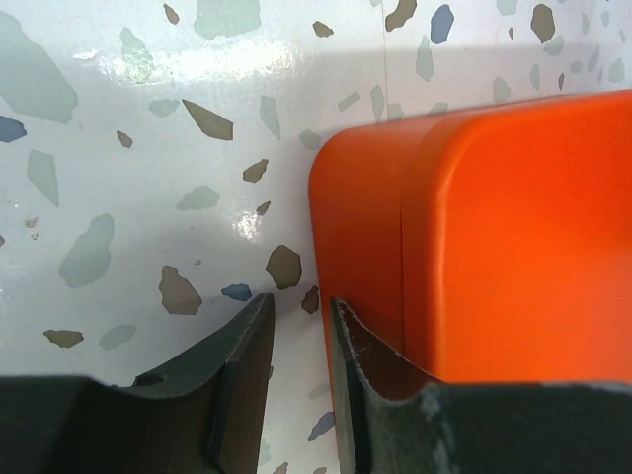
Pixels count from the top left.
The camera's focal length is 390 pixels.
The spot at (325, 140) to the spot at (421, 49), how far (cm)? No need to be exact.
~6 cm

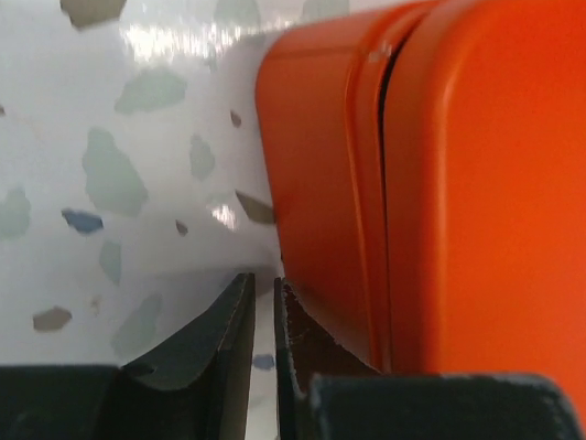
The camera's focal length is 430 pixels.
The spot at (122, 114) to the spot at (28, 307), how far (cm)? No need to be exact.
~6 cm

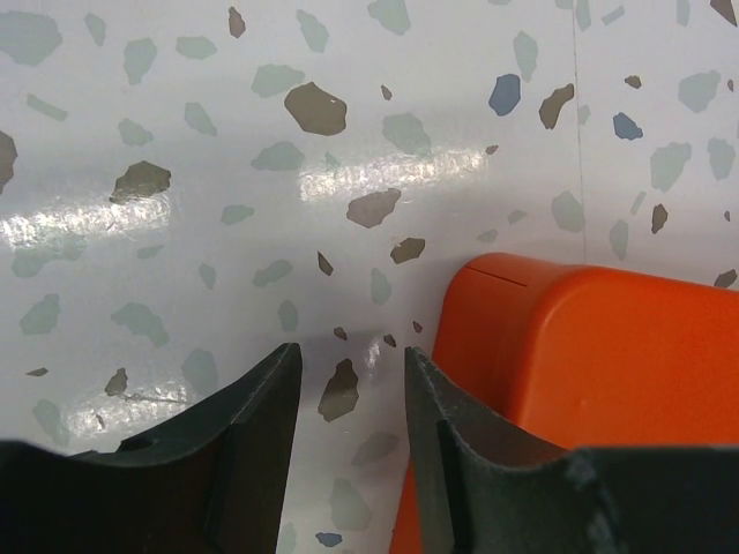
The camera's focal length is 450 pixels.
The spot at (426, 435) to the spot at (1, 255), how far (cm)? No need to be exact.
~14 cm

